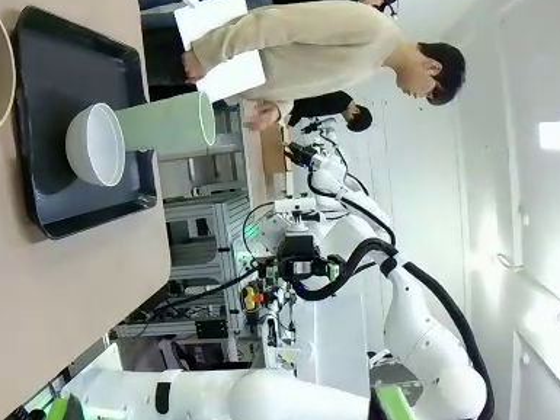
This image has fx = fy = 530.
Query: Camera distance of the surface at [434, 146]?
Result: 5.80 m
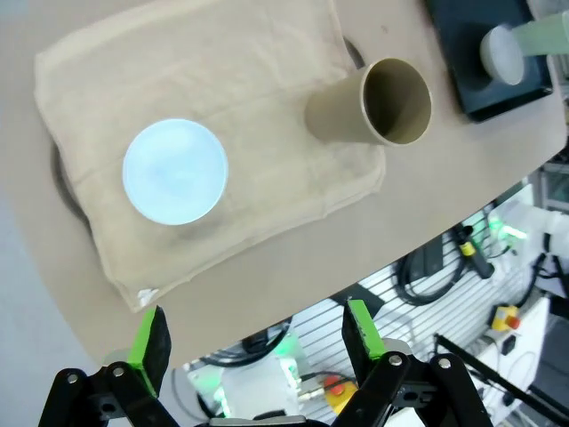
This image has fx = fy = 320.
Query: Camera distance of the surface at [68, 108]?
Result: 0.33 m
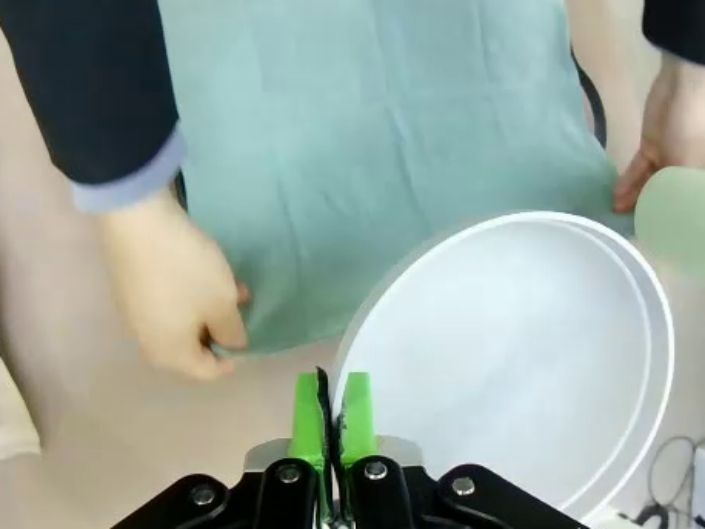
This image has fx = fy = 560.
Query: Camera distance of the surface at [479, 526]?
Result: 0.09 m
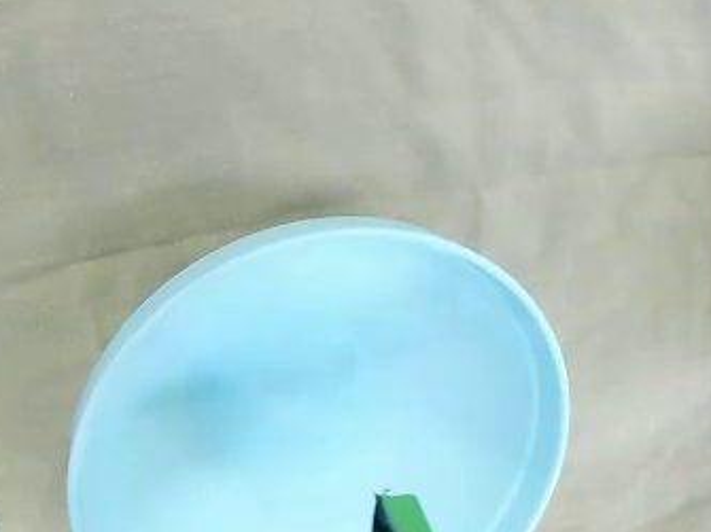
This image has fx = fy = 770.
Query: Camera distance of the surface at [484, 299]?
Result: 0.16 m
